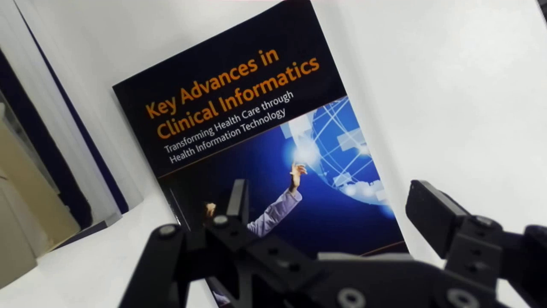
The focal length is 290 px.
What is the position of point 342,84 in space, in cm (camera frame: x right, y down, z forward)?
(5.0, -4.7, 20.0)

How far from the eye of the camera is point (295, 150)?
0.688 feet

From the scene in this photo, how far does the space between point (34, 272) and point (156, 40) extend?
0.730 ft

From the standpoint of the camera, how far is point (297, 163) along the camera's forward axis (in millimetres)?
211

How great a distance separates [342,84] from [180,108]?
116 millimetres

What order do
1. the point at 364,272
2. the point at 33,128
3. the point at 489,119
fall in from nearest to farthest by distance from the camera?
the point at 364,272
the point at 33,128
the point at 489,119

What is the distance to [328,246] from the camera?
21.8 centimetres

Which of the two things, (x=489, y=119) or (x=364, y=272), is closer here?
(x=364, y=272)

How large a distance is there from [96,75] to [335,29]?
0.598 feet

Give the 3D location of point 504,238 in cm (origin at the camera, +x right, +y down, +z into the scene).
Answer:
(8.5, 3.1, 10.5)

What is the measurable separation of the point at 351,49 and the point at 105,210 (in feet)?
0.655

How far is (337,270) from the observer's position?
82 mm

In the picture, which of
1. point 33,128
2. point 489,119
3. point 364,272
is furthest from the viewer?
point 489,119

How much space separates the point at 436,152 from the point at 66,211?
0.829 ft

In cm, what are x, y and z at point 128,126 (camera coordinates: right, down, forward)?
(-11.0, -2.1, 22.9)

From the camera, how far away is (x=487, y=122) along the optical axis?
210mm

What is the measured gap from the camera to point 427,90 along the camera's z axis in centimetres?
21.0

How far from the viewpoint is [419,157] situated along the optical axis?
217 millimetres

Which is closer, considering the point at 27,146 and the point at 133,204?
the point at 27,146

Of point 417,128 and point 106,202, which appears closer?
point 106,202

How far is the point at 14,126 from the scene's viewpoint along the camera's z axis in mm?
177

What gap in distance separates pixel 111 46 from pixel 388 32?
204 millimetres

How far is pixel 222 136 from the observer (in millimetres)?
212
